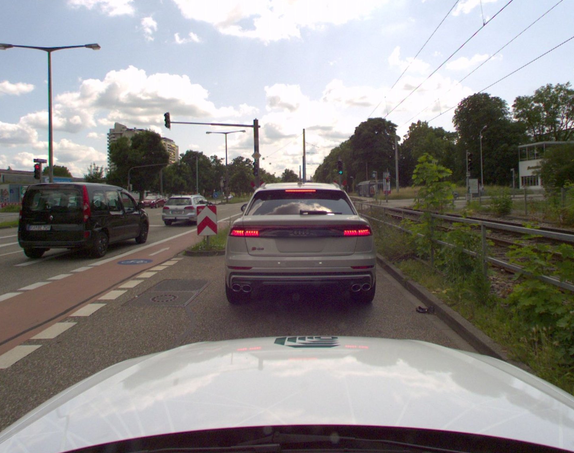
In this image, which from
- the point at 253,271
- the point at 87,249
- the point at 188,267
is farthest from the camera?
the point at 87,249

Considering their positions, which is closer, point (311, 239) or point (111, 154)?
point (311, 239)

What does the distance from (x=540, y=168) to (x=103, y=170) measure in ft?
202

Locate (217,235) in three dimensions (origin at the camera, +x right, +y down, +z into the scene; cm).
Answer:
(-209, 25, 1201)

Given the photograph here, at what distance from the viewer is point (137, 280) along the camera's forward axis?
6862 millimetres

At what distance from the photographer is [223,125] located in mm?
22137

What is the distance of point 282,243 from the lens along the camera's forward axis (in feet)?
15.4

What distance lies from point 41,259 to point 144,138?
2265 inches

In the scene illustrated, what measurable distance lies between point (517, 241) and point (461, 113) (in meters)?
73.0

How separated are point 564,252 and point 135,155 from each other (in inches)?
2423

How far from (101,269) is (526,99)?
273 feet

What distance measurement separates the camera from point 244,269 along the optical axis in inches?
184

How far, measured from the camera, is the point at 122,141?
191 ft

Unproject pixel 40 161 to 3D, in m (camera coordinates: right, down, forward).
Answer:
(-13.41, -3.60, 21.45)

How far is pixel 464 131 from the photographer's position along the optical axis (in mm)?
70418

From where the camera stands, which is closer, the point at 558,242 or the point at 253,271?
the point at 558,242

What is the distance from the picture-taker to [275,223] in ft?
15.3

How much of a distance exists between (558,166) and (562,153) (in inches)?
32.0

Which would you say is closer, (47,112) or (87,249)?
(87,249)

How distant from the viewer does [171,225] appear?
18943mm

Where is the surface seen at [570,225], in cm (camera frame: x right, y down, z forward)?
(1030, -6, 1375)

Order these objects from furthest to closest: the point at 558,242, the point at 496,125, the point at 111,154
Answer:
the point at 496,125 → the point at 111,154 → the point at 558,242

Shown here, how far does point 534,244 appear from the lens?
13.6 ft
